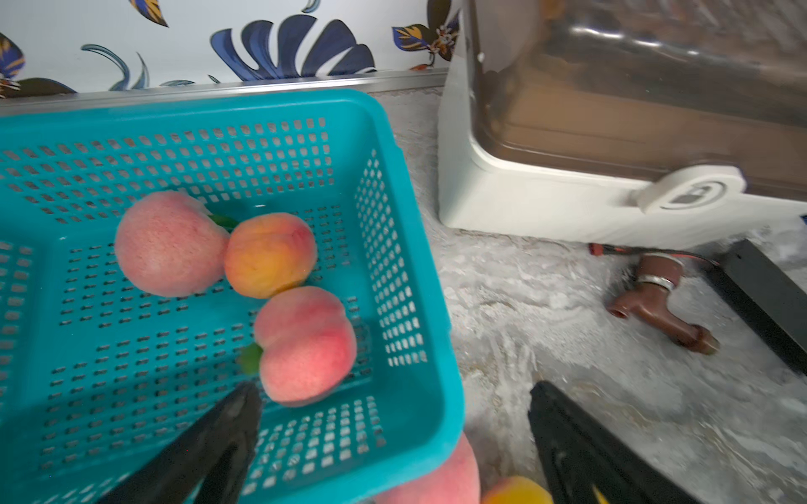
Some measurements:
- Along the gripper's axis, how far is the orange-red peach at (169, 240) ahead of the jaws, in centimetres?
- around 12.1 cm
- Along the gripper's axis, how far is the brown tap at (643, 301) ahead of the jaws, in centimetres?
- around 17.4 cm
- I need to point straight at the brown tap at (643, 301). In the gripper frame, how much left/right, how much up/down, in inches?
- 10.2 in right; 4.0 in down
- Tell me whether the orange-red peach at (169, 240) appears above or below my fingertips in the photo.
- above
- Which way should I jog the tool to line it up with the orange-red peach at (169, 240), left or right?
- left
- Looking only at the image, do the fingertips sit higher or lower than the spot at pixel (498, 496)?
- higher
